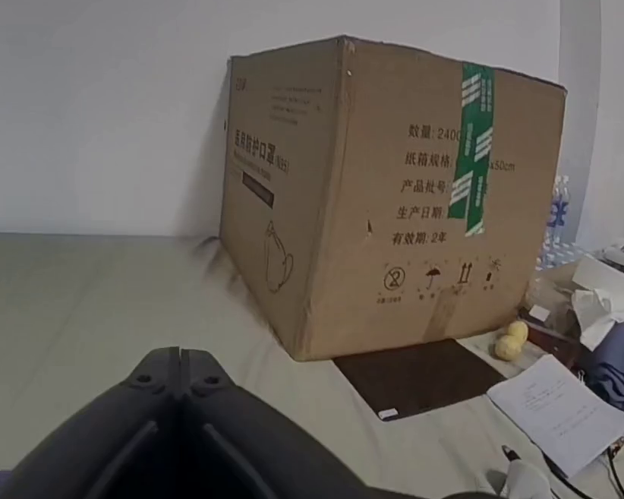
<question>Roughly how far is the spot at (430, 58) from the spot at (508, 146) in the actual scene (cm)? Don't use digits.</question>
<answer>Twenty-four centimetres.</answer>
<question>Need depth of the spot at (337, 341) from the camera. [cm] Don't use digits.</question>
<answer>Seventy-one centimetres.</answer>
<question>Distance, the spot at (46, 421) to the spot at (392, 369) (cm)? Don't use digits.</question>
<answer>Fifty-two centimetres.</answer>
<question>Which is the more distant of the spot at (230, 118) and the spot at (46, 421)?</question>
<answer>The spot at (230, 118).</answer>
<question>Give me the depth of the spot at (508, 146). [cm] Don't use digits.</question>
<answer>Seventy-three centimetres.</answer>
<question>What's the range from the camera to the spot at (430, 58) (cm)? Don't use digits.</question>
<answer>Sixty centimetres.</answer>
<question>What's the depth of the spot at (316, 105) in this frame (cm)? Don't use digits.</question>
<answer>Sixty-two centimetres.</answer>
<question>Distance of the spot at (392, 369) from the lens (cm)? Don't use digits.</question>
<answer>Seventy-one centimetres.</answer>
